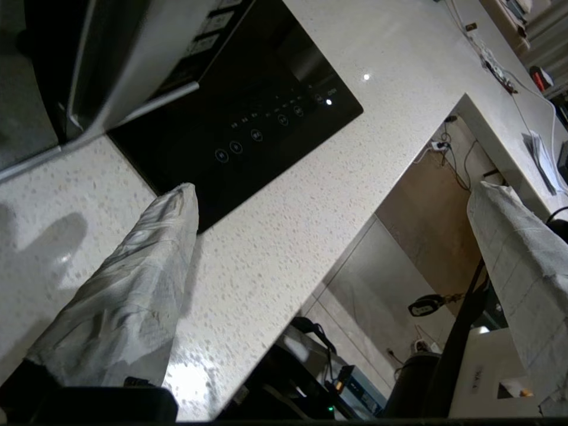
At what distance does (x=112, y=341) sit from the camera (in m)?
0.075

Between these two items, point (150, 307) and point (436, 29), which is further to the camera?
point (436, 29)

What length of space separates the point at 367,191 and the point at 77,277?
0.306 metres

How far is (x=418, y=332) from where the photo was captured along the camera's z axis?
1.456m

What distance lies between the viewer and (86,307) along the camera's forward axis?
81 mm

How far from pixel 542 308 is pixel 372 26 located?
63.6cm

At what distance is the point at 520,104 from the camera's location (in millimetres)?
857

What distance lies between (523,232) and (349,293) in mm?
1280

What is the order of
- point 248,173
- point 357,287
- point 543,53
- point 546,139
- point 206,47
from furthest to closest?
point 543,53 > point 357,287 > point 546,139 > point 248,173 > point 206,47

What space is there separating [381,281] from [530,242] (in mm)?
1408

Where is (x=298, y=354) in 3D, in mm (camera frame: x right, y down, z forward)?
(37, 355, 960)

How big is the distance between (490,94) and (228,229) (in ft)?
2.348

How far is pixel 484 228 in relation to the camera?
0.114 m

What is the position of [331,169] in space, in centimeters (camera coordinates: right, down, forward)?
(5.2, -4.7, 41.6)

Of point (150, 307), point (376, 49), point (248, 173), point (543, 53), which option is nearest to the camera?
point (150, 307)

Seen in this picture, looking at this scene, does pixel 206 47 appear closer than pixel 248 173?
Yes

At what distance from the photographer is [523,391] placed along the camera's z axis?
15.08 inches

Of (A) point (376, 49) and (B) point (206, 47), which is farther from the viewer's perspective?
(A) point (376, 49)

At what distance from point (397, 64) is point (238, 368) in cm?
53.9

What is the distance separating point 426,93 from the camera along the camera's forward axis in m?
0.631

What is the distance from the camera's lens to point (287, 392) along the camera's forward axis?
929 millimetres

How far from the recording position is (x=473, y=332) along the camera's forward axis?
51.2 centimetres

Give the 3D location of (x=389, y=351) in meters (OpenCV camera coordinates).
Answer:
(0.374, 0.489, 1.334)
